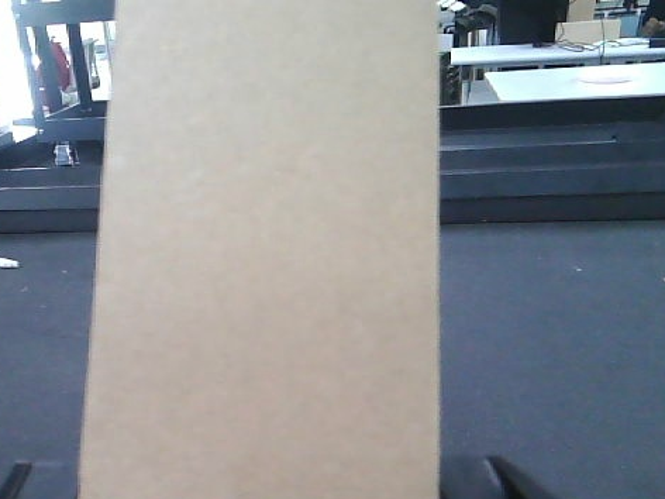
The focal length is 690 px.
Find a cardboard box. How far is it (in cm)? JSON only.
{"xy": [264, 282], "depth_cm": 9.1}
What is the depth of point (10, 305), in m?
0.929
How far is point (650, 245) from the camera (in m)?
0.917
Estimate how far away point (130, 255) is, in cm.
9.3
